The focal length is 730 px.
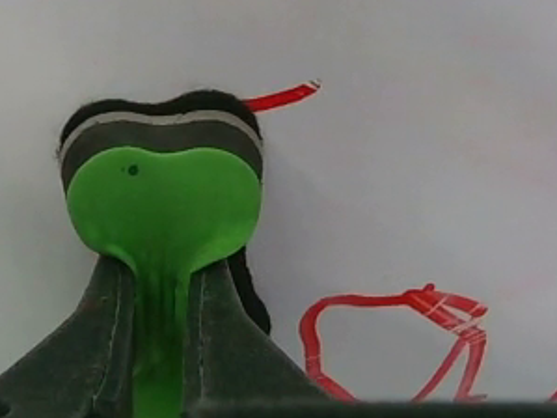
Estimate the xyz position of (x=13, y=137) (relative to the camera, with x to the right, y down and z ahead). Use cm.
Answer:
(-5.3, -1.4, 14.2)

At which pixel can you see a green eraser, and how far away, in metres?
(161, 208), 0.123 metres

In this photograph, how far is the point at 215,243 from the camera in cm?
12.7

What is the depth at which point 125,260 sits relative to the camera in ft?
0.406

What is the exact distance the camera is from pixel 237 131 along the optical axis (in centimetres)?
13.1

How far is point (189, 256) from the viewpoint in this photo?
0.414ft

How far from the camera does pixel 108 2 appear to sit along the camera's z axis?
0.130 metres

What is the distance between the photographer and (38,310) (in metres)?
0.163

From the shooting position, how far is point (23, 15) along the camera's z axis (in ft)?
0.425

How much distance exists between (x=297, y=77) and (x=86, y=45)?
0.041 meters

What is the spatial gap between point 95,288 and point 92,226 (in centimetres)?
1.4

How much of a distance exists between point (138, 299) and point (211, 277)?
0.013 meters

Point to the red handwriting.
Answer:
[446,318]

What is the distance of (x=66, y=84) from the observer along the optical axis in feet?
0.451

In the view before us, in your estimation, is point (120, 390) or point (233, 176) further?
point (233, 176)

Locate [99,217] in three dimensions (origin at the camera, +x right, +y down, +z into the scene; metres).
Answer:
(-0.030, 0.001, 0.122)

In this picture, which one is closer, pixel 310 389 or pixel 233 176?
pixel 310 389

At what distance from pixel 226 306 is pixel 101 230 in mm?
29
